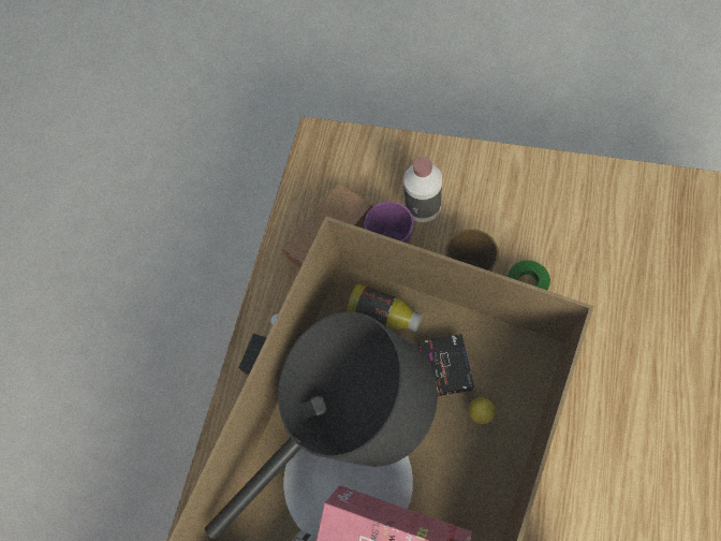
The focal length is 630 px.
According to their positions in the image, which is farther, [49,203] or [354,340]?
[49,203]

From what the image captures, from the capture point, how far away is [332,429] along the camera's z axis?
959 mm

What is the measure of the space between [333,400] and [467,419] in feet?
0.69

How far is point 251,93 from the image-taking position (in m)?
2.16

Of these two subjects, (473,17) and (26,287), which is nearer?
(26,287)

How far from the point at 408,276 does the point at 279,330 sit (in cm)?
23.9

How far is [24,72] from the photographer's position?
230.8 cm

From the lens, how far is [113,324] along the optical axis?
187.9 centimetres

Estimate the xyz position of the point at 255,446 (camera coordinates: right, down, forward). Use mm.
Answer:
(-164, 275, 982)

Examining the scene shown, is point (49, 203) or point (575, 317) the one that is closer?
point (575, 317)

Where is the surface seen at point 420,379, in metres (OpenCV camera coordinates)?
(0.081, 0.147, 0.852)

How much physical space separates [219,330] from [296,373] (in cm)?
96.2

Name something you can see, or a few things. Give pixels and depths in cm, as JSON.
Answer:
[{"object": "bottle", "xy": [383, 308], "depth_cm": 100.2}, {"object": "plug", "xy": [313, 407], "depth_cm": 91.9}, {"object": "pot", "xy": [352, 399], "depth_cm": 96.0}]

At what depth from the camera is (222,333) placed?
183.4 centimetres

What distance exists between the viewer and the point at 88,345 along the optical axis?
1.86m

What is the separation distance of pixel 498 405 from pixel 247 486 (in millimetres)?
398

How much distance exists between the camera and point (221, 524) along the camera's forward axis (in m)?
0.84

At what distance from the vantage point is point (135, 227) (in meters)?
2.00
